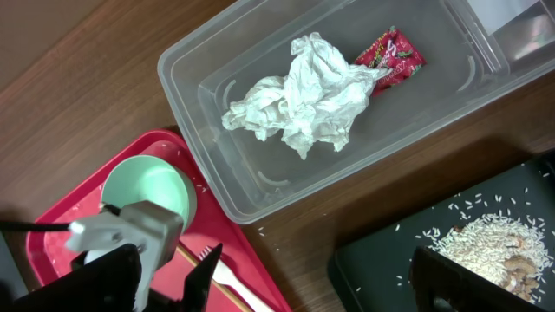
Question: How do I reposition the tool tip sideways and up or down so it's aimed at the white plastic fork at x=224, y=276?
[a] 65 mm left, then 215 mm down
[b] 65 mm right, then 215 mm up
[c] 65 mm right, then 215 mm down
[d] 65 mm left, then 215 mm up
Answer: a

Question: How do I reposition the tool tip sideways and up or down so it's aimed at the shiny red wrapper at x=392, y=53?
[a] 127 mm left, then 45 mm up
[b] 127 mm left, then 45 mm down
[c] 127 mm right, then 45 mm up
[d] 127 mm right, then 45 mm down
Answer: c

Question: From the tips of the fingers, how far forward along the approach axis is the white plastic fork at x=224, y=276?
[a] 97 mm
[b] 185 mm
Answer: b

Question: How far are the gripper fingertips from the red tray at x=212, y=230?
[a] 286 mm
[b] 89 mm
[c] 160 mm
Answer: a

Question: From the fingertips, how far forward (along the gripper axis) is the white tissue at x=309, y=102?
[a] 228 mm
[b] 1085 mm
[c] 384 mm
[d] 646 mm
Answer: a

Question: Quick check: fingertips to the shiny red wrapper at x=392, y=53, along the approach axis, how far?
[a] 254 mm
[b] 25 mm
[c] 118 mm
[d] 54 mm
Answer: a

Question: Please report the left/right offset of the white tissue at x=309, y=102 from the gripper.
[a] 35 mm left
[b] 35 mm right
Answer: b

